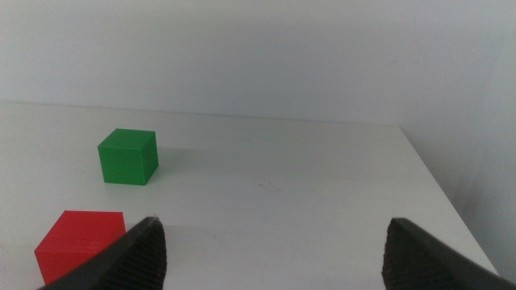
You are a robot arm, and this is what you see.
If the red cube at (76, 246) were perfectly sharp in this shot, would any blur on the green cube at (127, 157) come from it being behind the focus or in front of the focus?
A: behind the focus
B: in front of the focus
A
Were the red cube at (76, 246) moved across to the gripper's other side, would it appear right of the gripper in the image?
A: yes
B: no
A
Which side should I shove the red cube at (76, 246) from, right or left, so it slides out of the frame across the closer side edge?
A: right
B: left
A
